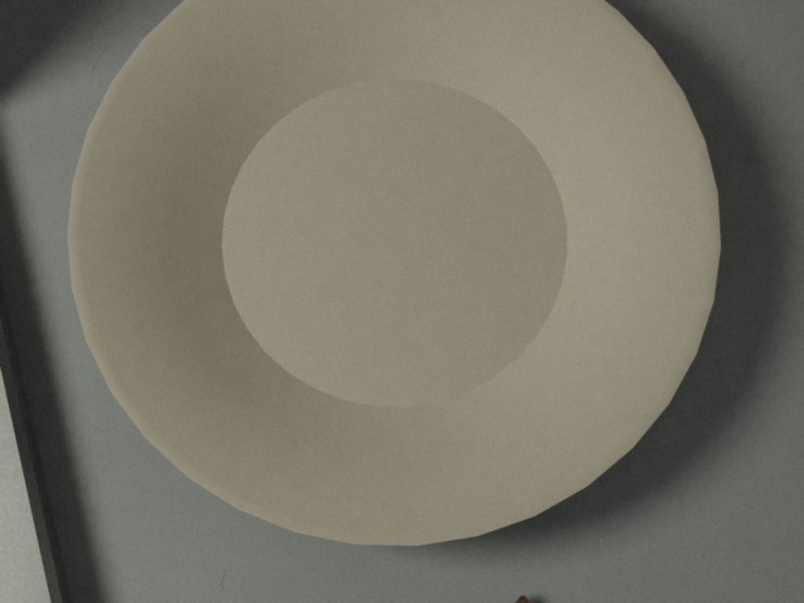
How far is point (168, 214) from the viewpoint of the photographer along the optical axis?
28.9cm

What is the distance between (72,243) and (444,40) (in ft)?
0.36

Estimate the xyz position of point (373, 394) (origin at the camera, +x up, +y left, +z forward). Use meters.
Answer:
(-0.023, 0.007, 0.283)

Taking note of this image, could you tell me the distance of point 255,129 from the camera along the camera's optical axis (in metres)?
0.30

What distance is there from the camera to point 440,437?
27.5 centimetres

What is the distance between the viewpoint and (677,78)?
1.017ft

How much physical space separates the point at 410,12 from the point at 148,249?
0.09 m

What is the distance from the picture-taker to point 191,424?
267 mm

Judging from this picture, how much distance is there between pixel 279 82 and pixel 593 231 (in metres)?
0.09

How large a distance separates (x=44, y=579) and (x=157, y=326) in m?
0.07

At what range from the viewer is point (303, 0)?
0.981 feet

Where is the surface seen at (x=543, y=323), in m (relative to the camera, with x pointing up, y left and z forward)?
(-0.006, -0.036, 0.288)

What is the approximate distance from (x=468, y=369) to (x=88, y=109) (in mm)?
126

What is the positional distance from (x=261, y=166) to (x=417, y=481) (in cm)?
9.4

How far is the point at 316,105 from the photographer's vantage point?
0.996ft

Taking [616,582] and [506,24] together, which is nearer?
[616,582]

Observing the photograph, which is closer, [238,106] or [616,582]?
[616,582]

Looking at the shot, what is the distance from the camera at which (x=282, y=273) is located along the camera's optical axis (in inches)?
11.47

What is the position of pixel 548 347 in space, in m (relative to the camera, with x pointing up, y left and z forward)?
(-0.012, -0.037, 0.284)

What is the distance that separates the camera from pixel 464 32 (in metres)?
0.30
